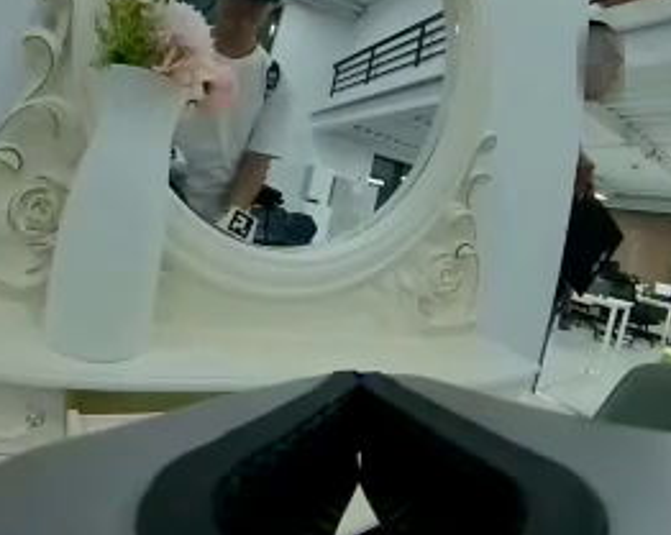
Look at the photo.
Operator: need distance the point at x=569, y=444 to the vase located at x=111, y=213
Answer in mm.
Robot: About 319 millimeters, straight-line.
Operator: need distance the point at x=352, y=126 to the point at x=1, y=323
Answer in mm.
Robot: About 442 millimeters, straight-line.
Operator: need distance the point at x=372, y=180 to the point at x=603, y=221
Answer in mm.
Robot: About 748 millimeters, straight-line.
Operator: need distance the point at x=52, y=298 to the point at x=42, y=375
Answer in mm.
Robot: About 63 millimeters, straight-line.
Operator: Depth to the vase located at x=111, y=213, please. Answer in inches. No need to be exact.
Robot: About 11 inches.
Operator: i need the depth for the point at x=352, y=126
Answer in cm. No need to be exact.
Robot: I'd say 48 centimeters.
